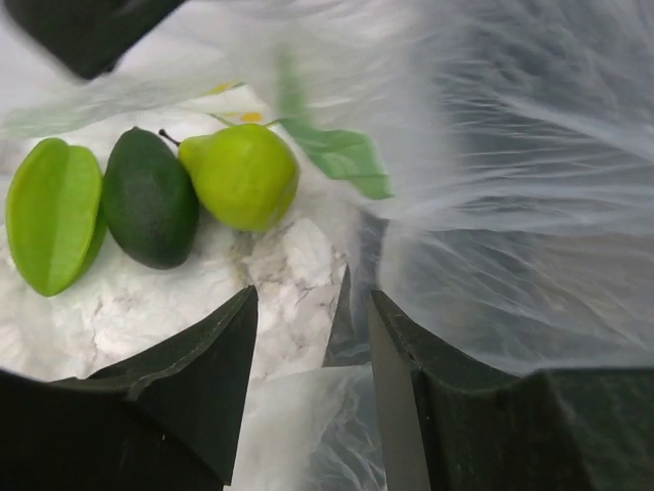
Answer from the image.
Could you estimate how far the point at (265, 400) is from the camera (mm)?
270 mm

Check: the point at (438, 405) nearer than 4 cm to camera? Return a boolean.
False

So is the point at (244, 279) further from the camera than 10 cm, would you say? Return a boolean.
True

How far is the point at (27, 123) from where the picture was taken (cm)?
29.7 cm

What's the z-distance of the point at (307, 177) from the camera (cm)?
32.6 cm

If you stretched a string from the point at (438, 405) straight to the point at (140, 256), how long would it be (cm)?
23.6 cm

